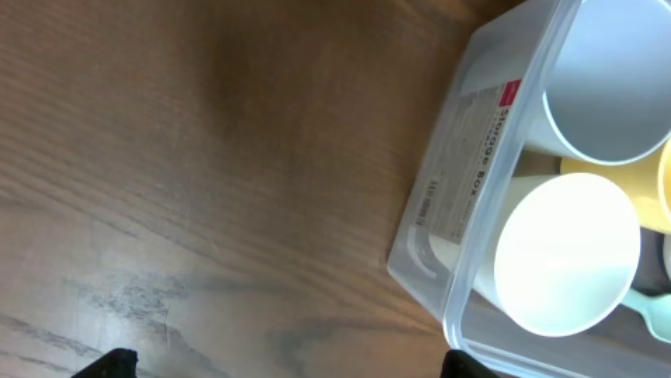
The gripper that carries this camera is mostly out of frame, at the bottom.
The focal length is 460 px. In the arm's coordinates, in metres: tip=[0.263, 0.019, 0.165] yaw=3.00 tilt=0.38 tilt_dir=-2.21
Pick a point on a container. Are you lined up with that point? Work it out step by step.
Container: at (485, 113)
Where the gripper would land: (222, 236)
Error right in the image ~ 0.121 m
Error up in the image ~ 0.068 m
Image right, in the arm's axes = (cos(yaw), sin(yaw)) = (cos(3.00), sin(3.00)) = (-0.990, 0.141)
Image up, in the arm's axes = (-sin(yaw), cos(yaw)) = (-0.141, -0.990)
Move = error right * image right + error up * image up = 0.121 * (-0.990, 0.141) + 0.068 * (-0.141, -0.990) = (-0.129, -0.050) m
Target = tip + move = (0.263, 0.019) + (-0.129, -0.050) = (0.134, -0.031) m
Length of the move = sqrt((-0.129)**2 + (-0.050)**2) = 0.138 m
Lined up (within 0.02 m)? 0.138 >= 0.02, so no
